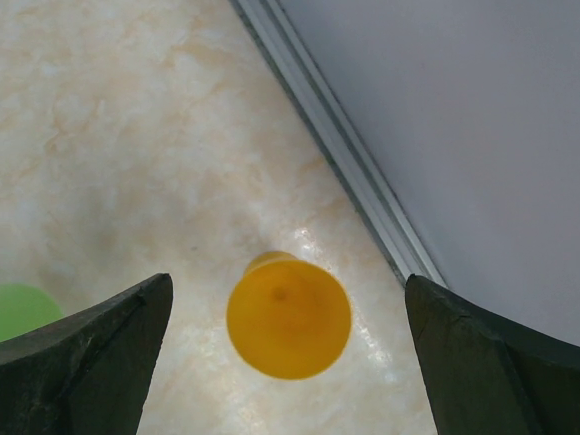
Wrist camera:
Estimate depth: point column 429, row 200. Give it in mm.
I'd say 385 mm.
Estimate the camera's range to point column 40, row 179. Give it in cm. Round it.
40 cm from the camera.
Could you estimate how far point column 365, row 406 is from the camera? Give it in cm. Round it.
Roughly 43 cm from the viewpoint.
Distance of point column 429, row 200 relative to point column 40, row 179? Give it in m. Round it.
Just about 0.40 m.
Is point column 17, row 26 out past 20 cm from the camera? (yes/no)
Yes.
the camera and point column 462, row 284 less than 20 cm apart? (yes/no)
No.
